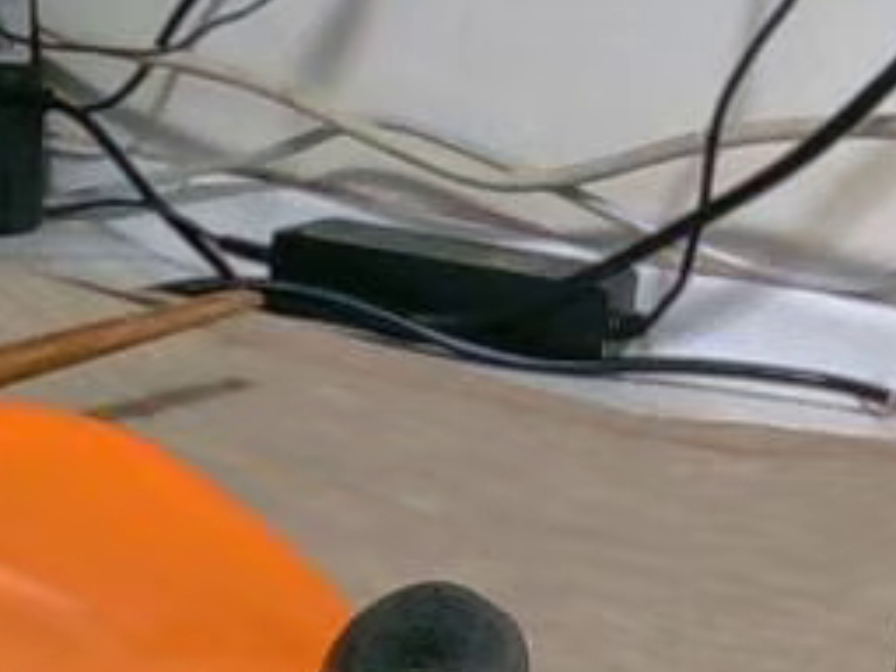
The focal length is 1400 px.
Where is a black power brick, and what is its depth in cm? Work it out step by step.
Pixel: (481, 292)
Endpoints: (275, 246), (624, 324)
Apparent size = √((624 − 275)² + (324 − 246)²) = 358 px
Physical size ≈ 13.9 cm
Depth = focal length × physical size ÷ apparent size = 1400 × 13.9 ÷ 358 = 54.4 cm
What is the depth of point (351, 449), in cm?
38.2
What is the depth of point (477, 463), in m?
0.385
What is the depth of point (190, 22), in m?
0.608
